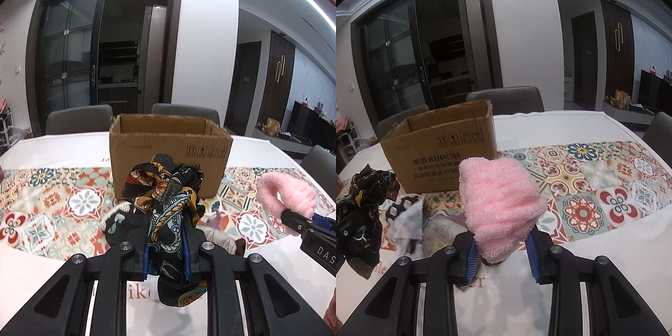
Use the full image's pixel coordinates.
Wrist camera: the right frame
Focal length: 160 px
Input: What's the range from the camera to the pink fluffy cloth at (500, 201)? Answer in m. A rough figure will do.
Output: It's roughly 0.10 meters from the lens.
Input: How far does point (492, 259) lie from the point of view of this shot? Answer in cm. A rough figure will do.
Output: About 9 centimeters.
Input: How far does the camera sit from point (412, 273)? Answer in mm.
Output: Maybe 55 millimeters.
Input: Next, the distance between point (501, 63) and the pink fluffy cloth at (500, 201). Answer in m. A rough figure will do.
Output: It comes to 1.45 meters.
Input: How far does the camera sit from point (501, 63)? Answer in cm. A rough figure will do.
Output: That's 119 centimeters.
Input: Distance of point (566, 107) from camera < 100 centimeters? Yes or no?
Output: no
